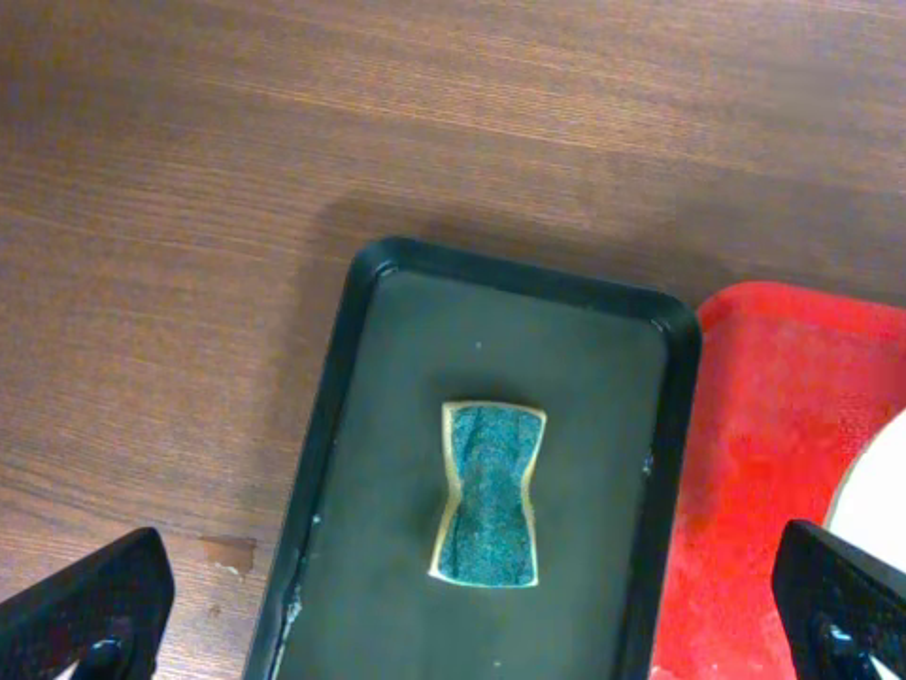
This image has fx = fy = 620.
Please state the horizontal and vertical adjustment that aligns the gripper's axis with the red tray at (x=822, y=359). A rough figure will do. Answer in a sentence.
In the gripper's frame, pointing the fingers straight at the red tray at (x=822, y=359) calls for a shift of 20 cm right and 9 cm down.

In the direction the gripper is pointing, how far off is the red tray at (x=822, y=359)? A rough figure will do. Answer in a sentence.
In the gripper's forward direction, the gap from the tips to the red tray at (x=822, y=359) measures 24 cm.

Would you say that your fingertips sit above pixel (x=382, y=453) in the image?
No.

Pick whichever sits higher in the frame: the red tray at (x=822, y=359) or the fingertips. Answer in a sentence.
The red tray at (x=822, y=359) is higher in the frame.

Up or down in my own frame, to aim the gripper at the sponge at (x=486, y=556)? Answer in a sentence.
To aim directly at the sponge at (x=486, y=556), the end effector must shift, in its own frame, down.

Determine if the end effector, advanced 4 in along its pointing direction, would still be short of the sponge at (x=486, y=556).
Yes

